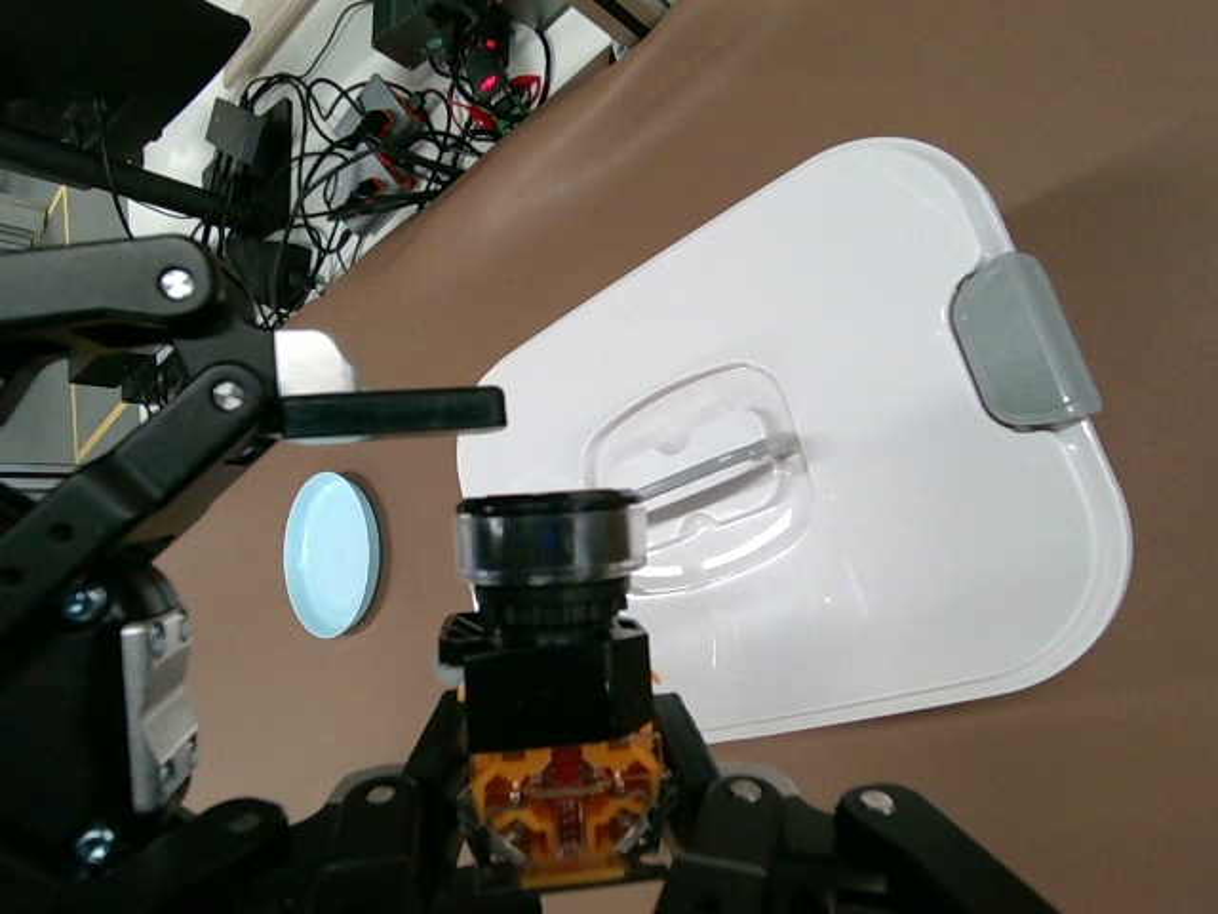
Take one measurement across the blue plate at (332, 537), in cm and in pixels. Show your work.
Real span ≈ 18.3 cm
Edges: (332, 473), (332, 636)
Span in pixels = 636 − 473 = 163 px
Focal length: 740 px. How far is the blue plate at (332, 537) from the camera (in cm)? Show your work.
Distance from the camera = focal length × real span ÷ span in pixels = 740 × 18.3 ÷ 163 = 83.1 cm
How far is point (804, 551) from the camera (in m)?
0.31
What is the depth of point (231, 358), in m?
0.13
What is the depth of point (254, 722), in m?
0.93
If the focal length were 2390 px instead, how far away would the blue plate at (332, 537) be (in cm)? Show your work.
Distance from the camera = focal length × real span ÷ span in pixels = 2390 × 18.3 ÷ 163 = 268.3 cm
